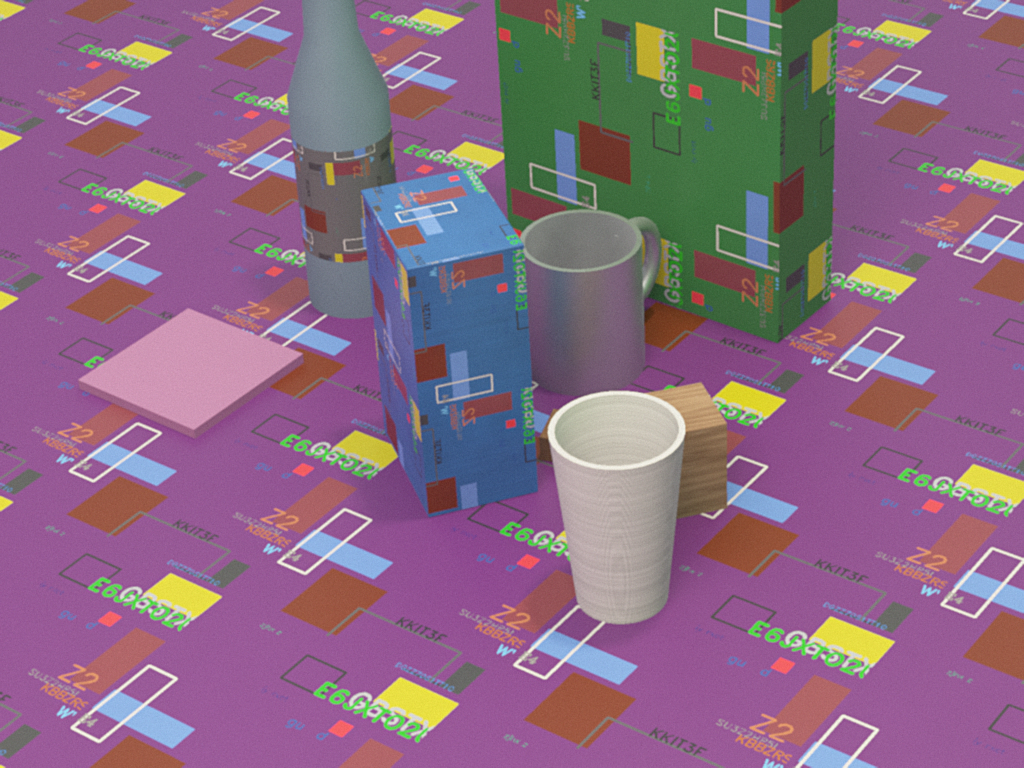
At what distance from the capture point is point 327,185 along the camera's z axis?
4.726 ft

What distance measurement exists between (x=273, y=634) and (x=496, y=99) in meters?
0.591

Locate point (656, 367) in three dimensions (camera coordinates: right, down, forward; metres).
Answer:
(0.084, -0.010, 1.429)

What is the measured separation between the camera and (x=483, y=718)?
118.2cm

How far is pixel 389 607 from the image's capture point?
1.257 meters

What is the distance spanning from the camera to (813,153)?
140.3cm

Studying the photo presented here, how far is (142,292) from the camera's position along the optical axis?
1.529m

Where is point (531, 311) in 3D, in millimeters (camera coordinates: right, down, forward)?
(11, -41, 1395)

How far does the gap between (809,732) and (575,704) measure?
0.373 ft

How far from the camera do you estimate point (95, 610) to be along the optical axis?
1.267 meters

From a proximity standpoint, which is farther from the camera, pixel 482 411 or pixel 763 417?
pixel 763 417

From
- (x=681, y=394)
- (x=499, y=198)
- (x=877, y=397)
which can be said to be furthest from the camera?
(x=499, y=198)

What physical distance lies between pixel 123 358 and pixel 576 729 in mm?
426

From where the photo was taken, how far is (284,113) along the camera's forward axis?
1.722 metres

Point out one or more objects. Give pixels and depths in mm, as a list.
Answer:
- cup (619,500): 1183 mm
- mug (588,304): 1373 mm

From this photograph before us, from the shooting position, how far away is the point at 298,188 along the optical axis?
146.2 centimetres

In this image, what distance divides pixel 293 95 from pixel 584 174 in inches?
7.22

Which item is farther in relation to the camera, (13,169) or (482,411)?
(13,169)
